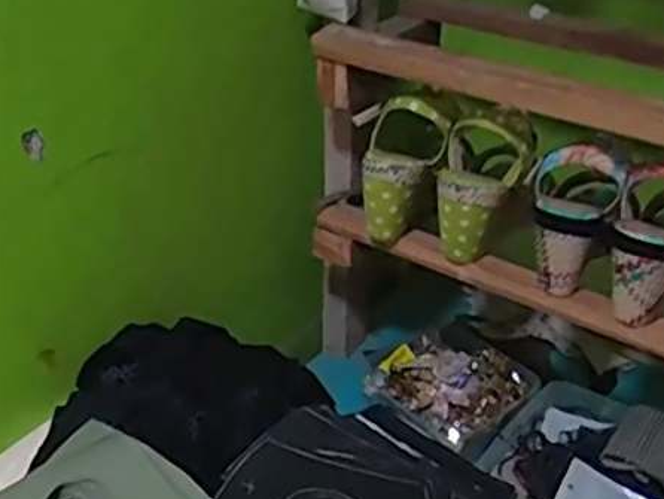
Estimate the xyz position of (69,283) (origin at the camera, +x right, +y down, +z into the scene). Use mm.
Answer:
(-238, 31, 777)

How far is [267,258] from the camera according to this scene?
42.87 inches

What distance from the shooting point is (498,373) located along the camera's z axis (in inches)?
39.23

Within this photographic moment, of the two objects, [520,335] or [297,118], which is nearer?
[297,118]

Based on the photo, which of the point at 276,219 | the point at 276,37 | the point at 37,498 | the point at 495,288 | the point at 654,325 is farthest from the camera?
the point at 276,219

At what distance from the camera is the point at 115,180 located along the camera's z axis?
0.787 m

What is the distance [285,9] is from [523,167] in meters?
0.307

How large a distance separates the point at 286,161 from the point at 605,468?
50.3 cm

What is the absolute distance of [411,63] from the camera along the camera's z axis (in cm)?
77.5

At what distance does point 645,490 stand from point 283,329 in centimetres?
49.2

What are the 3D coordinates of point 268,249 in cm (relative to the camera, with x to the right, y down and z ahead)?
(-8.0, 0.0, 108.8)

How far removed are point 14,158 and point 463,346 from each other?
22.86 inches

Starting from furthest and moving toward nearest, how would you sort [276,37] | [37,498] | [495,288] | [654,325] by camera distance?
[276,37] > [495,288] > [654,325] > [37,498]

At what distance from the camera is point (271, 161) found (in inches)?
41.28

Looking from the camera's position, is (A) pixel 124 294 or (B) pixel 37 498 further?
(A) pixel 124 294

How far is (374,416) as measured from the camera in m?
0.784

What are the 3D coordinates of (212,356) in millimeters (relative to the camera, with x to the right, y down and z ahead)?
(-114, 102, 815)

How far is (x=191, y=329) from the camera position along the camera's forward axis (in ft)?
2.873

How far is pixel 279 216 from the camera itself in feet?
3.541

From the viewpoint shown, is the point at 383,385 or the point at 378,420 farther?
the point at 383,385

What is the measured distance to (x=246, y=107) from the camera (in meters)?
0.994

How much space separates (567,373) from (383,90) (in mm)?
477

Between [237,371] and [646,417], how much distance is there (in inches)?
17.55
